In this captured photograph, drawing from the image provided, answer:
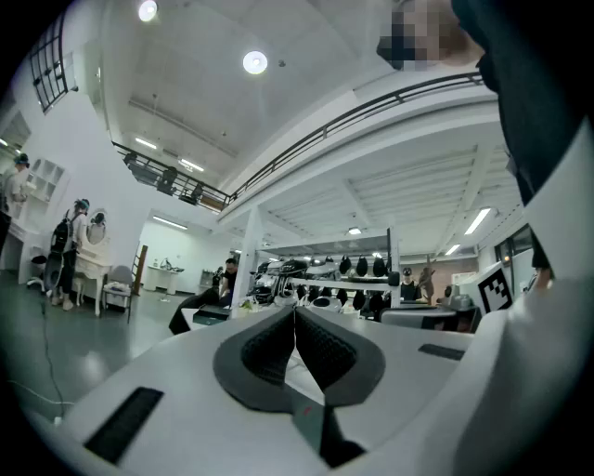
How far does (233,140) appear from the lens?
4.416 meters

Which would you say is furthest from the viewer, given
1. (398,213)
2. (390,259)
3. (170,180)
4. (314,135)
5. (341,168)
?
(170,180)

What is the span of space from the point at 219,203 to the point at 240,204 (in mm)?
2028

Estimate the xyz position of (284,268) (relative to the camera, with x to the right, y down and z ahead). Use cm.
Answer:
(-13.1, 34.3, 162.4)

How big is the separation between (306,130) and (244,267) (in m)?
3.687

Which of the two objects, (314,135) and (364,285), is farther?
(314,135)

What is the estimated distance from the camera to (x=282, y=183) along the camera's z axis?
207.7cm

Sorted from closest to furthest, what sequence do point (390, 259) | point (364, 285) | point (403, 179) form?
point (390, 259)
point (364, 285)
point (403, 179)

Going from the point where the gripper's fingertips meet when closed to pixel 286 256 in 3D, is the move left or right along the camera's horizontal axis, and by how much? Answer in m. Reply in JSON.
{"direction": "left", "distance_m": 0.179}

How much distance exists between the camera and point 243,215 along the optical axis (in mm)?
3052

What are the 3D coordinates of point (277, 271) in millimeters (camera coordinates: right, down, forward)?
(-229, 426, 1782)

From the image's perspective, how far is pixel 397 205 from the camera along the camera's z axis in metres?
2.302

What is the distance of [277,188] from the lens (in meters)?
2.159

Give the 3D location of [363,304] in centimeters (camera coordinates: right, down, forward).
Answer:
(79.0, 76.4, 146.1)

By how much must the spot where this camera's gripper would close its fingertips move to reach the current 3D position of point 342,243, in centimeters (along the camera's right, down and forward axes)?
(46.4, -1.2, 127.7)

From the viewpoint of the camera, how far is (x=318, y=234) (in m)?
4.335

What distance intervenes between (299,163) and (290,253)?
1390 millimetres

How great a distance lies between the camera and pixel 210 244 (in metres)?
4.925

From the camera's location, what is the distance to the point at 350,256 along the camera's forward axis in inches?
72.95

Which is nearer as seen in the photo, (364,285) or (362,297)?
(364,285)

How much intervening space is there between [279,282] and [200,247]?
177.20 inches

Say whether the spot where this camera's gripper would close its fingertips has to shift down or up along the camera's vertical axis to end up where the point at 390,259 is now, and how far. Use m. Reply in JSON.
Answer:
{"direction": "down", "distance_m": 0.101}

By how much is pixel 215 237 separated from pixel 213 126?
13.664 feet

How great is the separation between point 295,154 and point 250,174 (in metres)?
3.014

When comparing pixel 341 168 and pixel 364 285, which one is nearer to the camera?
pixel 364 285

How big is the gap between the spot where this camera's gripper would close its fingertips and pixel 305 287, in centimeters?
207.9

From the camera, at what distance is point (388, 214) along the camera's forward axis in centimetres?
263.3
